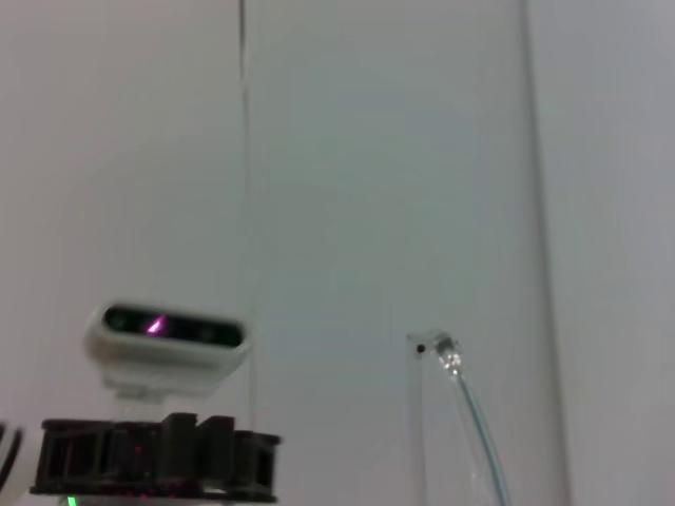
depth reading for the surface at (53, 281) ... 0.699 metres
estimated depth of the surface at (434, 446) ... 0.769 metres
the surface at (552, 194) camera distance ... 0.782 metres
line length the surface at (127, 148) to the surface at (552, 194) ... 0.504 metres
